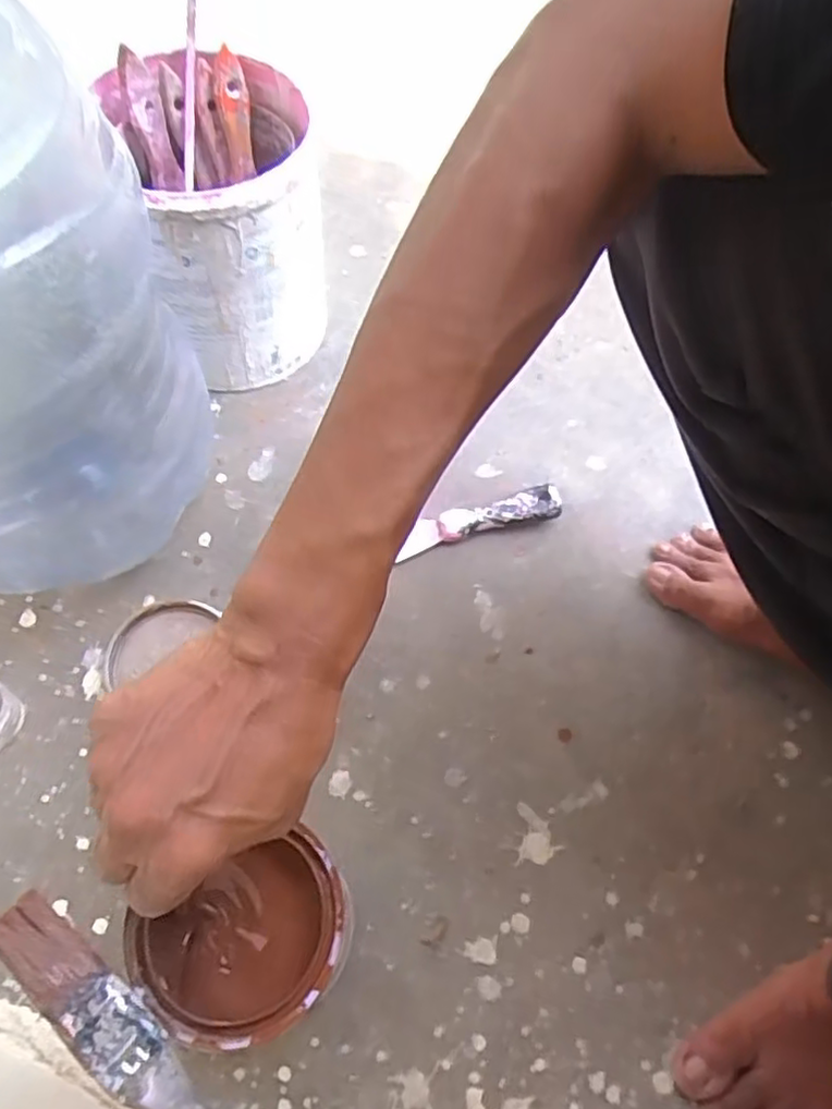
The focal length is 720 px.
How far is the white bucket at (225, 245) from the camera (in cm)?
60.7
